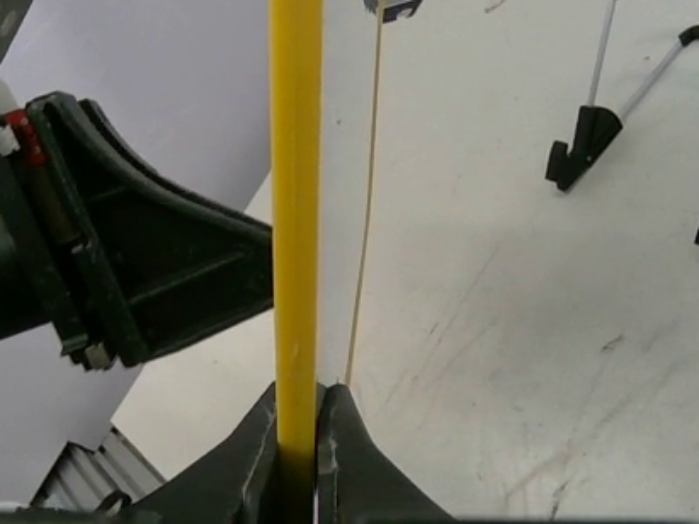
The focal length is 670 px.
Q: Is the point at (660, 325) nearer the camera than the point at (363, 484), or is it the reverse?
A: the point at (363, 484)
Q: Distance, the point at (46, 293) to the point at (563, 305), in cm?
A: 36.7 centimeters
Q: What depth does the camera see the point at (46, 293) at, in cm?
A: 23.3 centimeters
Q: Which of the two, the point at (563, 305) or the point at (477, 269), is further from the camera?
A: the point at (477, 269)
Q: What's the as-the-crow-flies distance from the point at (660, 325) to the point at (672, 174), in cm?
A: 12.8 centimeters
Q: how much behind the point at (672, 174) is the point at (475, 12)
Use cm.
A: 33.0 centimeters
